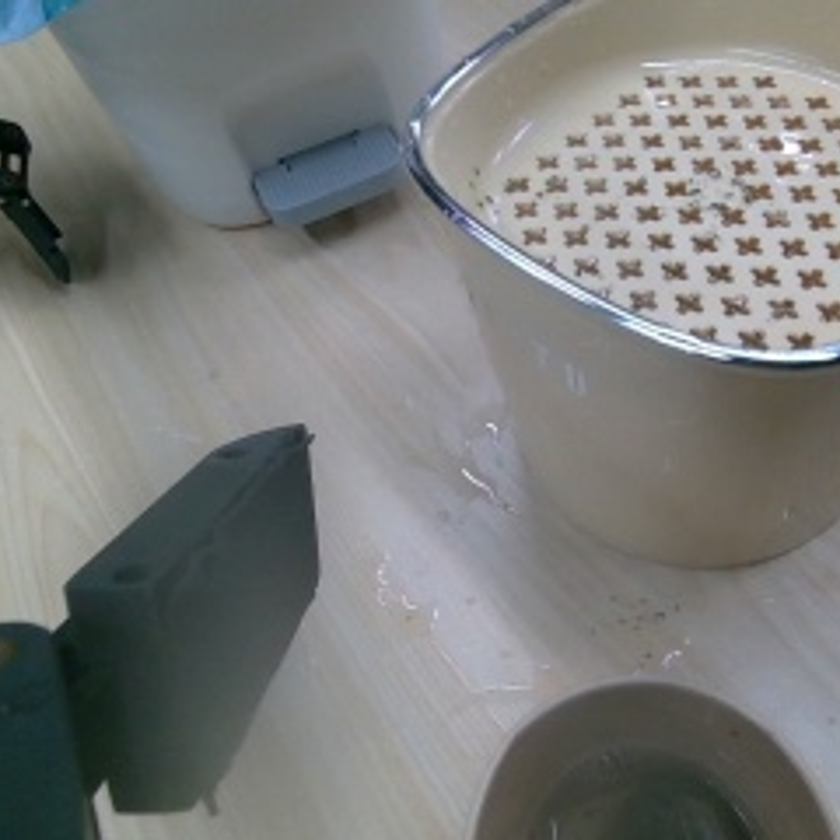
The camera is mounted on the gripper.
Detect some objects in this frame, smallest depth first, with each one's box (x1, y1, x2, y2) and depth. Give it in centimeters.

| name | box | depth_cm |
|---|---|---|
| brown cup | [469, 679, 836, 840] | 19.2 |
| white trash can | [49, 0, 438, 228] | 33.1 |

